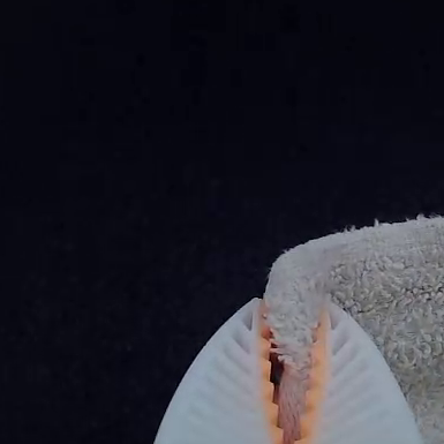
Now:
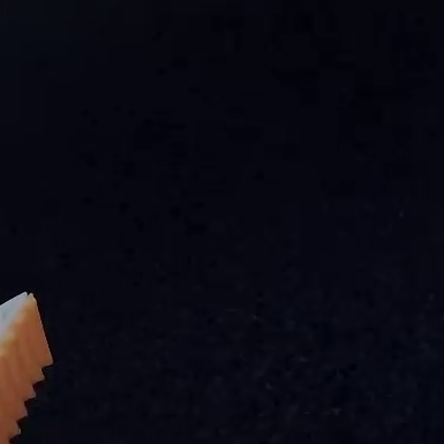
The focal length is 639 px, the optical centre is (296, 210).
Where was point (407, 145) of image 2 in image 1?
[190, 306]
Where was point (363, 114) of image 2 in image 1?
[144, 264]
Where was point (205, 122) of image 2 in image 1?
out of view
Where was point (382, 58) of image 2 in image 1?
[168, 180]
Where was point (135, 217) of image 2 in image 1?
out of view
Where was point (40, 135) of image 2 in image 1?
out of view
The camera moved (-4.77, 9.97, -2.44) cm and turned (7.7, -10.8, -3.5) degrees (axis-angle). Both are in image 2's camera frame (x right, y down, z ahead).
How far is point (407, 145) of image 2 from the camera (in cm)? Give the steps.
In image 1: (190, 306)
Lens distortion: small
With the camera's turn undone = (190, 306) rotated by (-7.7, 10.8, 3.5) degrees = (302, 391)
Parallax in y = 391 - 145 = 246 px
Pixels from centre = 391 - 210 = 181 px
Depth = (focal length * move down - pixels from centre * move ahead) / parallax = (639 * 9.97 - 181 * (-2.44)) / 246 = (6370.83 - (-441.64)) / 246 = 6812.47 / 246 = 27.7 cm
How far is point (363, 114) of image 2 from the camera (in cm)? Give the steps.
In image 1: (144, 264)
Lens distortion: small
With the camera's turn undone = (144, 264) rotated by (-7.7, 10.8, 3.5) degrees = (260, 344)
Parallax in y = 344 - 114 = 230 px
Pixels from centre = 344 - 210 = 134 px
Depth = (focal length * move down - pixels from centre * move ahead) / parallax = (639 * 9.97 - 134 * (-2.44)) / 230 = (6370.83 - (-326.96)) / 230 = 6697.79 / 230 = 29.1 cm
